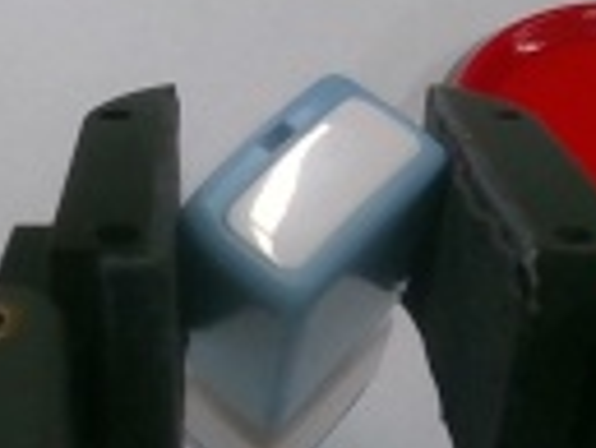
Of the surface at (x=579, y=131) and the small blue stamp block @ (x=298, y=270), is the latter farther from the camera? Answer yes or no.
no
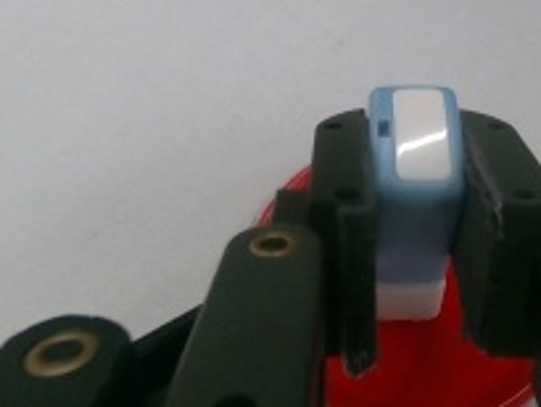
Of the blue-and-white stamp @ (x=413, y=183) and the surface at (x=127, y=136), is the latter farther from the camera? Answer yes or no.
yes
